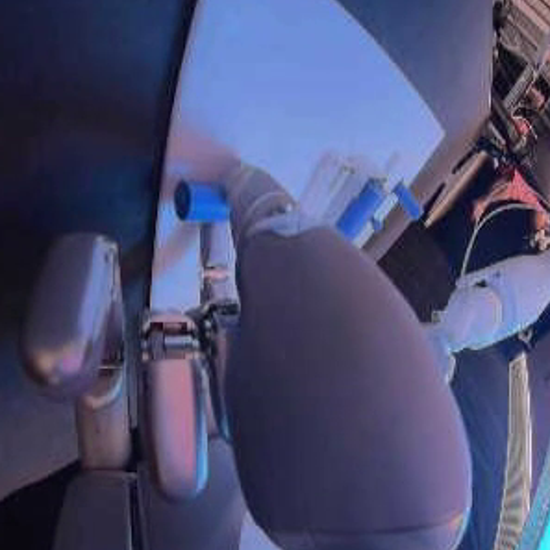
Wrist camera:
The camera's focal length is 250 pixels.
**Tell me if the spot at 126,193 is farther away than the spot at 363,63. Answer in JSON.**
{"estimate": false}

**Tell me if the board near 289,84 is farther away than the spot at 139,128. Answer in JSON.**
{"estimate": true}

**Tell me if the spot at 230,75 is farther away than the spot at 449,141. Answer in JSON.**
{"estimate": false}

**Distance of the spot at 145,169 from the lens, in mm? Answer in JSON.**
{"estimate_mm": 91}

